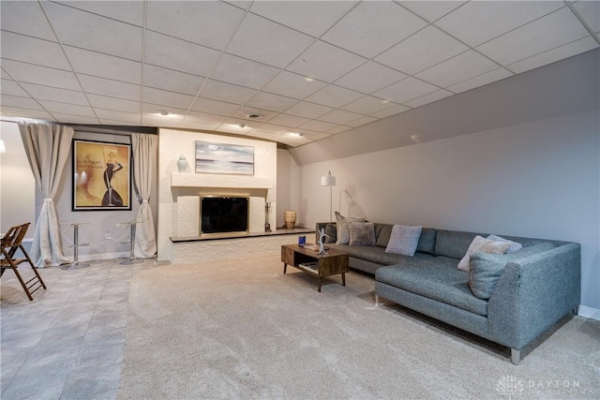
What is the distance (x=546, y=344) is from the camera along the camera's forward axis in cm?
234

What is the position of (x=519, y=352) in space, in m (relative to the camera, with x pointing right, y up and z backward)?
(1.65, -1.15, -2.05)

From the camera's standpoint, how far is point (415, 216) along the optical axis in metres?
4.66

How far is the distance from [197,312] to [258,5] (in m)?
2.91

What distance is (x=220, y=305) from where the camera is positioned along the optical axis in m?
3.14

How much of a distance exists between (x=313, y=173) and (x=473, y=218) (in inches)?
154

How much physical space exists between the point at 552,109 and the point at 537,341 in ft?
7.96

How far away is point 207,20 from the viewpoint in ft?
6.89

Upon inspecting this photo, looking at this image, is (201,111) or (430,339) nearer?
(430,339)

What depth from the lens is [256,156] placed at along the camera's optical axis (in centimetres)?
632

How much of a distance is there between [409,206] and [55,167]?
630 centimetres

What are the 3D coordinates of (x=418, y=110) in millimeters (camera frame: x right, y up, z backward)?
(1732, 1315, -4004)

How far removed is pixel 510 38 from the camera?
90.6 inches

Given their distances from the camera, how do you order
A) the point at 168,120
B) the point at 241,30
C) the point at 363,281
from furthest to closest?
the point at 168,120, the point at 363,281, the point at 241,30

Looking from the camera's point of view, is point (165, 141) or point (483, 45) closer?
point (483, 45)

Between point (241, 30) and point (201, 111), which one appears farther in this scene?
point (201, 111)

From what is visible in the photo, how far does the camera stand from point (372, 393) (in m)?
1.74

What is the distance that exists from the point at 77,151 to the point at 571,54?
23.6ft

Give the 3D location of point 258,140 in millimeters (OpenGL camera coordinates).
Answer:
(-966, 1368, -6348)

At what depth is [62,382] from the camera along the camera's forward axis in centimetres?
186

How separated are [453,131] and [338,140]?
2216mm

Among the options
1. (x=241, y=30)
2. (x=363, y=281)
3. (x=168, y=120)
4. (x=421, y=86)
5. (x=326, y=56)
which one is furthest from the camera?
(x=168, y=120)

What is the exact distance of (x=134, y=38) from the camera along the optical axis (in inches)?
91.4
